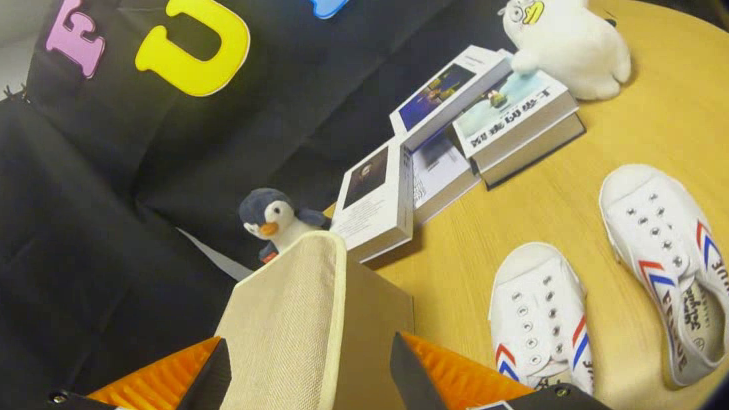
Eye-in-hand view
| camera range to the storage box at (349, 360) | 24.9 cm |
| point (225, 266) distance from viewpoint | 112.8 cm |
| nearest to cam (point (465, 233)|point (259, 245)) | point (465, 233) |
| depth to point (579, 114) | 37.7 cm |
